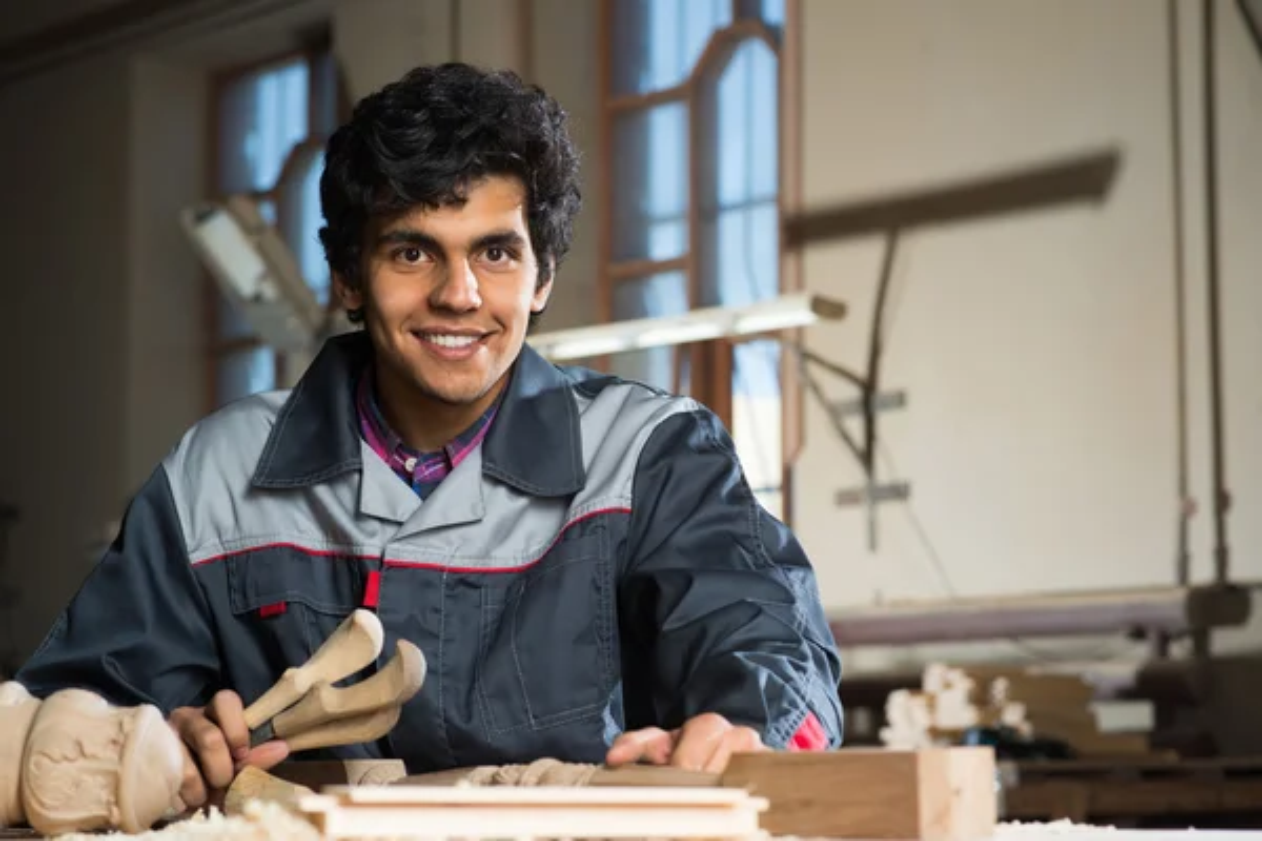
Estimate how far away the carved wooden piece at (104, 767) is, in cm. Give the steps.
Endpoints: (1, 758), (185, 758)
Real size ≈ 12.3 cm
Apparent size = 185 - 1 = 184 px
Focal length ≈ 1860 px
Distance = focal length · real size / apparent size = 1860 · 12.3 / 184 = 124.3 cm
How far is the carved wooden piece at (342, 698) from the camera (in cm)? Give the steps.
Endpoints: (257, 733), (416, 646)
Real size ≈ 12.7 cm
Apparent size = √((416 - 257)² + (733 - 646)²) = 181 px
Distance = focal length · real size / apparent size = 1860 · 12.7 / 181 = 130.5 cm
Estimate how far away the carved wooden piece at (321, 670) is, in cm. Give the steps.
Endpoints: (249, 729), (377, 617)
Real size ≈ 12.0 cm
Apparent size = √((377 - 249)² + (729 - 617)²) = 170 px
Distance = focal length · real size / apparent size = 1860 · 12.0 / 170 = 131.3 cm
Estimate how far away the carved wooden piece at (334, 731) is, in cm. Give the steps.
Endpoints: (287, 747), (398, 719)
Real size ≈ 8.2 cm
Apparent size = √((398 - 287)² + (747 - 719)²) = 114 px
Distance = focal length · real size / apparent size = 1860 · 8.2 / 114 = 133.8 cm
